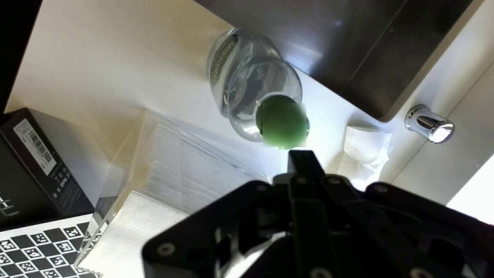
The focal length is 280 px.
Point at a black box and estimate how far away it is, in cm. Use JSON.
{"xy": [41, 194], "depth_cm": 31.9}
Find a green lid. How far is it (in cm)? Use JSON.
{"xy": [282, 122], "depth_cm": 17.1}
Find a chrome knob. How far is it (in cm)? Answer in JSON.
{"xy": [434, 127], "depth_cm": 43.2}
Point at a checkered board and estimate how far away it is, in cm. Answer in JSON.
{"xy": [40, 246], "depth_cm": 33.1}
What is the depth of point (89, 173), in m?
0.390
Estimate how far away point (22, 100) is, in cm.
33.4
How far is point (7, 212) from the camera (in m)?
0.320
